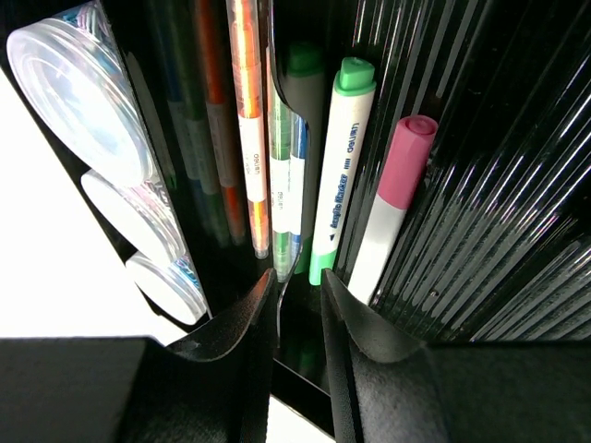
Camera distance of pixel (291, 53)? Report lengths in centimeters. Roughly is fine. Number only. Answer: 11
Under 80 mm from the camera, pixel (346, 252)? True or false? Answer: False
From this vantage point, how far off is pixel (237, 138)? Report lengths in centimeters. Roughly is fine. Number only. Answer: 16
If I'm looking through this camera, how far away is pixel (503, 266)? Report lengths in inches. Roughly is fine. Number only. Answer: 5
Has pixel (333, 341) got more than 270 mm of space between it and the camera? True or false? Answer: False
